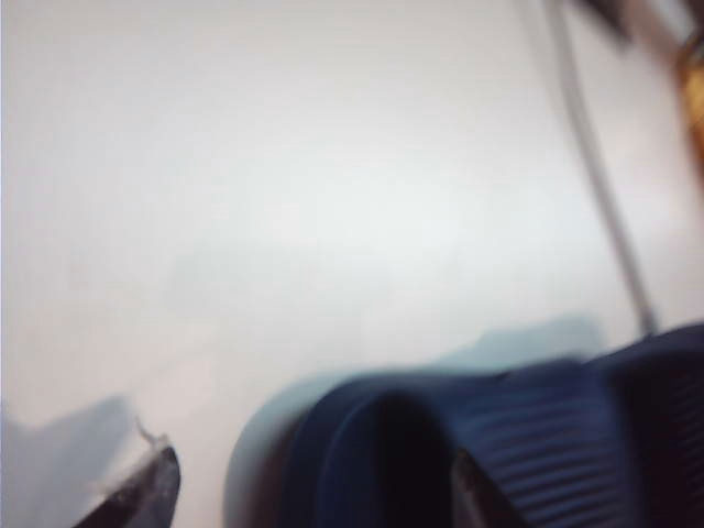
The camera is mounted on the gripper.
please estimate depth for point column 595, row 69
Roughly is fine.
49 centimetres.

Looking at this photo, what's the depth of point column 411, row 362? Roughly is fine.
24 centimetres.

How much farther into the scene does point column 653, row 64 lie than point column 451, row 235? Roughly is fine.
37 centimetres.

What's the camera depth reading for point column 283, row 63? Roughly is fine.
21 centimetres.

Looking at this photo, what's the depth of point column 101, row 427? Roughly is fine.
15 centimetres.

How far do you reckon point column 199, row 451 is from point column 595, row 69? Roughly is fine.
50 centimetres.

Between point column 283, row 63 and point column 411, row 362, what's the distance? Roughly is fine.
15 centimetres.

